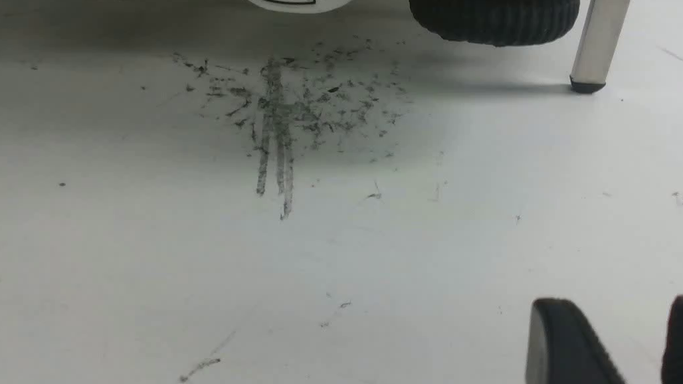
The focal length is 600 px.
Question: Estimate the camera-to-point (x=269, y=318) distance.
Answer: Approximately 25.3 centimeters.

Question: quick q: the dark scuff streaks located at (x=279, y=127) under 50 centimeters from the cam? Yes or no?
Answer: Yes.

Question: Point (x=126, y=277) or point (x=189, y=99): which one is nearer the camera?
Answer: Point (x=126, y=277).

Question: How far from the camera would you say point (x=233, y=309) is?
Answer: Approximately 25.7 centimeters.

